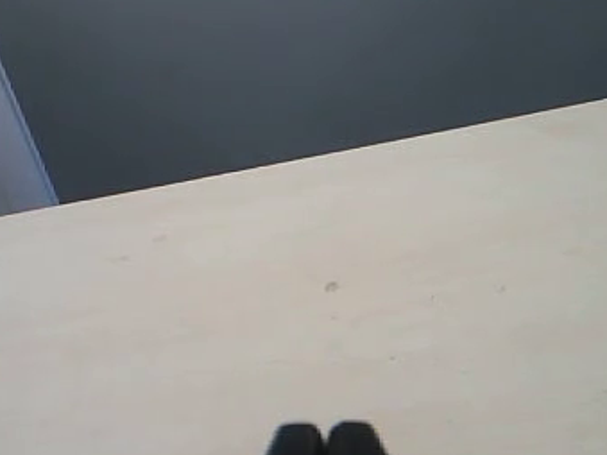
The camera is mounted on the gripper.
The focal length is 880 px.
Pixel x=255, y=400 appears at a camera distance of 44.9 cm.
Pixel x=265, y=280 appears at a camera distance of 55.5 cm.
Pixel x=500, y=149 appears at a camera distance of 65.8 cm.
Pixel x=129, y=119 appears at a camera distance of 107.5 cm.
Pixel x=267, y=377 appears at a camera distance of 46.6 cm.
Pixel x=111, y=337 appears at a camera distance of 53.3 cm.
